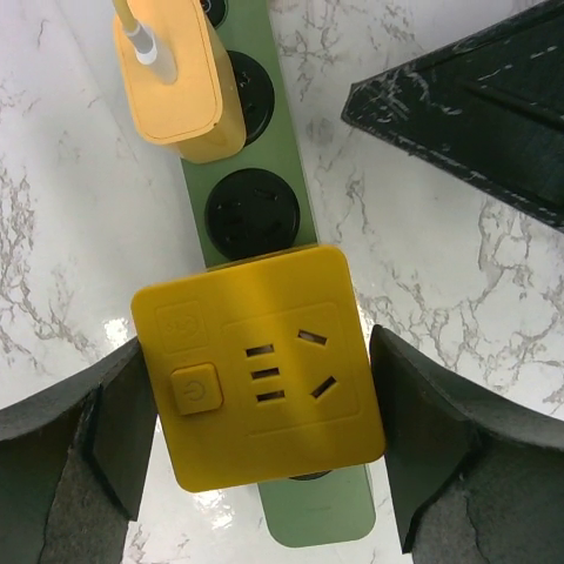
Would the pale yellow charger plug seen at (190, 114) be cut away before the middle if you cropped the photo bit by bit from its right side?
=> No
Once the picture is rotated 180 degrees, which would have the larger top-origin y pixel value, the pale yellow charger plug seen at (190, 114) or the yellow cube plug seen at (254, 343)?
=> The pale yellow charger plug
